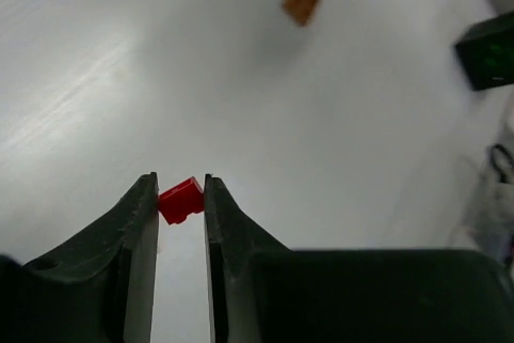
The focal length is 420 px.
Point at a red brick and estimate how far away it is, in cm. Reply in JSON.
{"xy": [182, 200], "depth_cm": 15.0}
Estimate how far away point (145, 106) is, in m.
0.317
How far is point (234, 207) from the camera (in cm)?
11.2
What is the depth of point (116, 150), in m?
0.300
